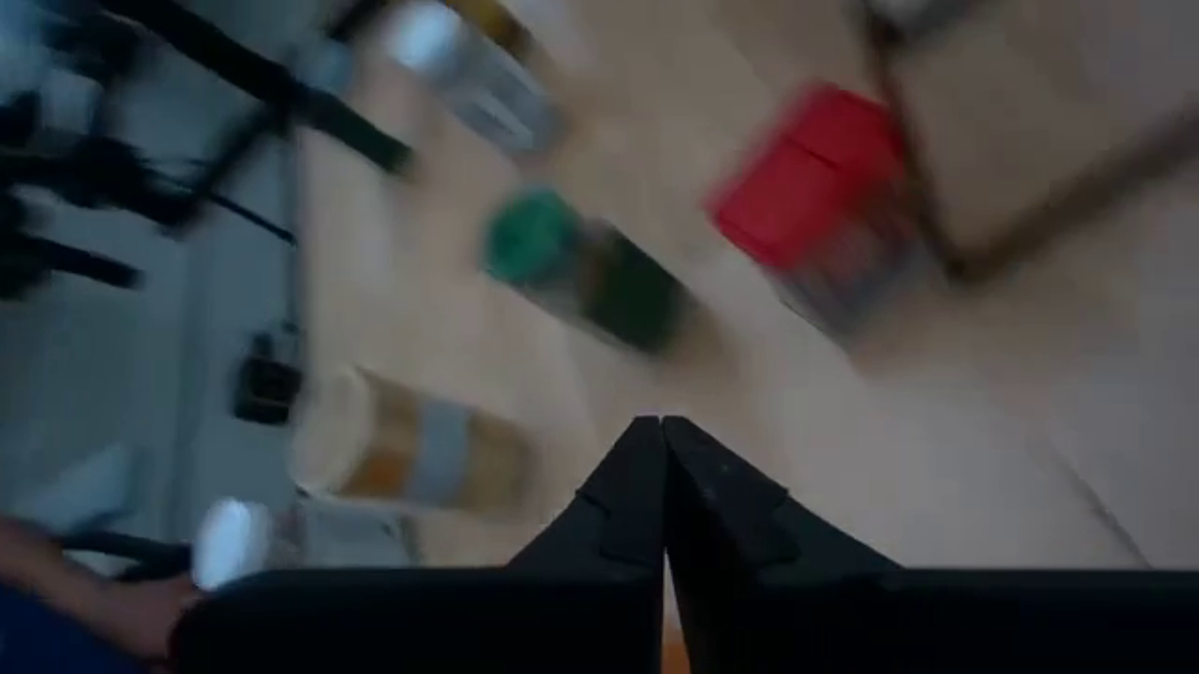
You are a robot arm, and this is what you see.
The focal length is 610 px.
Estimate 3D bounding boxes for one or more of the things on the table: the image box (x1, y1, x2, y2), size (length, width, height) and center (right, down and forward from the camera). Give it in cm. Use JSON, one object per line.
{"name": "red-lidded container", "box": [708, 84, 918, 335], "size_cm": [6.6, 4.4, 8.2], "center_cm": [9.3, -4.2, 23.9]}
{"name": "green-capped spice jar", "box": [485, 187, 682, 352], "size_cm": [4.4, 3.6, 10.7], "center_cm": [0.1, -2.3, 28.4]}

